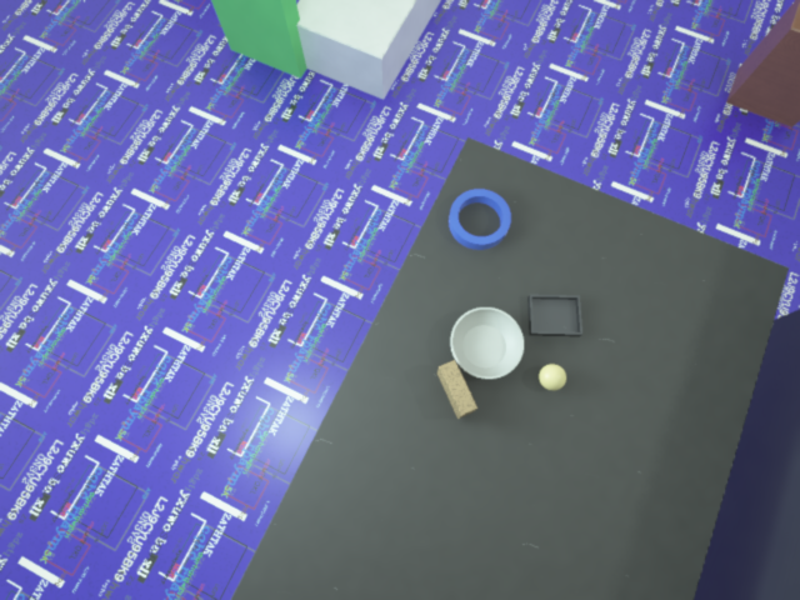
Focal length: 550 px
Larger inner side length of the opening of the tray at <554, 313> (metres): 0.074
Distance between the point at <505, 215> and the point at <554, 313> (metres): 0.181
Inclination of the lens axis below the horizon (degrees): 73
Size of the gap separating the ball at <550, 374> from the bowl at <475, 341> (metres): 0.038
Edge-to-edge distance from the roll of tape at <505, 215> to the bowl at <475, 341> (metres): 0.113
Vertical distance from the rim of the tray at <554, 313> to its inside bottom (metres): 0.012
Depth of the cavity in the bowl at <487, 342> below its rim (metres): 0.028
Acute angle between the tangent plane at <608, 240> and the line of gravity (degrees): 90
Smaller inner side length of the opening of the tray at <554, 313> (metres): 0.058
